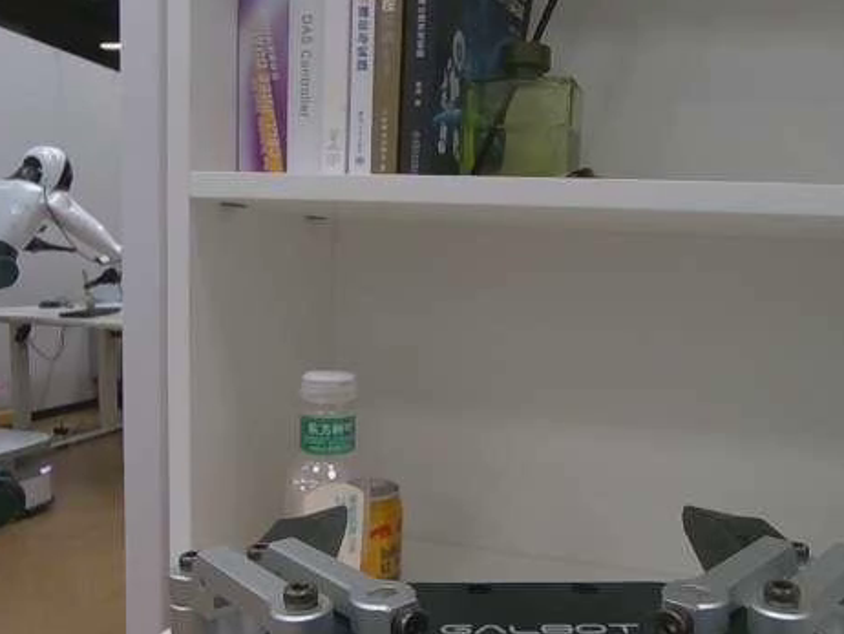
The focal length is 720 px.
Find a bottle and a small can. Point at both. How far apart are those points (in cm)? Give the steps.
Bottle: at (523, 116), depth ≈ 55.9 cm
Small can: at (386, 508), depth ≈ 61.2 cm
Offset in the image plane ≈ 33.7 cm
Depth offset = 61.2 − 55.9 = 5.3 cm
Distance = √(offset in the image plane² + depth offset²) = √(33.7² + 5.3²) = 34.1 cm
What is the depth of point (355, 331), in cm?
74.9
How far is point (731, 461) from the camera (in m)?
0.672
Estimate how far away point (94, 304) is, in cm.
354.0
